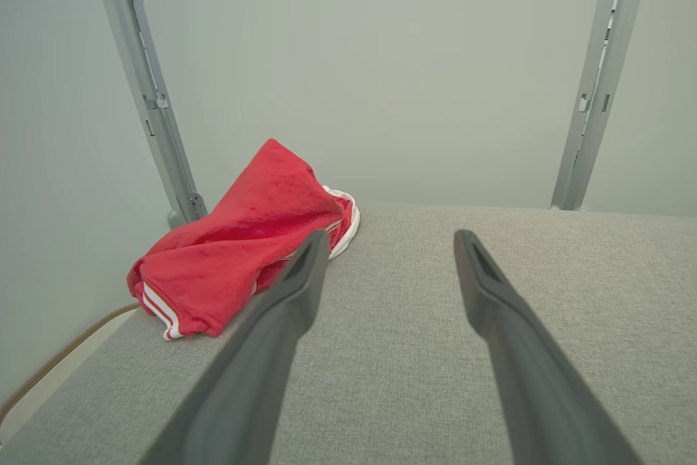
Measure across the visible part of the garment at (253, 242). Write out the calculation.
Real size ~ 19.9 cm
Edge pixels: (165, 324), (319, 182)
Size in pixels = sqrt((319 - 165)**2 + (324 - 182)**2) = 209 px
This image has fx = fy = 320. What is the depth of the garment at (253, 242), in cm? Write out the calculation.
Distance = focal length * real size / size in pixels = 320 * 19.9 / 209 = 30.5 cm
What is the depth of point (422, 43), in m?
0.658
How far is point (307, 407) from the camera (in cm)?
22.0
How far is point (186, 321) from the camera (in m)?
0.279
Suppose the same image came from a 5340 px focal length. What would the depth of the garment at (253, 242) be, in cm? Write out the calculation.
Distance = focal length * real size / size in pixels = 5340 * 19.9 / 209 = 508.4 cm
